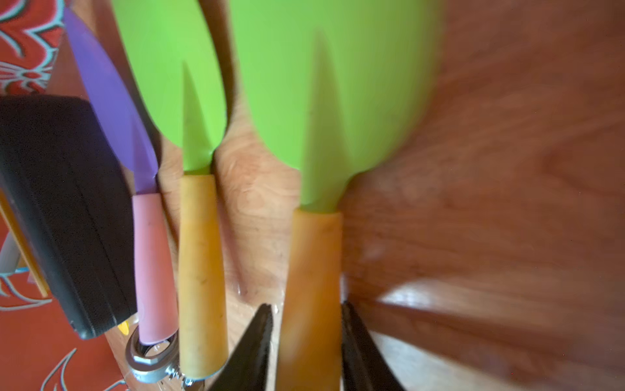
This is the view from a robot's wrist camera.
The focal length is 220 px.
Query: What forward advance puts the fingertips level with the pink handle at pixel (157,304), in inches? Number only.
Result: 1.9
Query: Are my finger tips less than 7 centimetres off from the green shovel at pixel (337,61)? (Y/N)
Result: N
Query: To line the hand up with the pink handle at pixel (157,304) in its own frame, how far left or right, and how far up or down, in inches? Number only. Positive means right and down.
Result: (-4.4, 2.2)
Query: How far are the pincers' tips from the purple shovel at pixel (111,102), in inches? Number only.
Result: 7.4
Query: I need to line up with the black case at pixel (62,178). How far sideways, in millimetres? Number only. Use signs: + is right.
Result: -196
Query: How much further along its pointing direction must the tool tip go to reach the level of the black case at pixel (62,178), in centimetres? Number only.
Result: 9.5
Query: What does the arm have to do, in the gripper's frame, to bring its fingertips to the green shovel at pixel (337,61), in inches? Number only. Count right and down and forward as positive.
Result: (0.3, -3.6, 0.4)
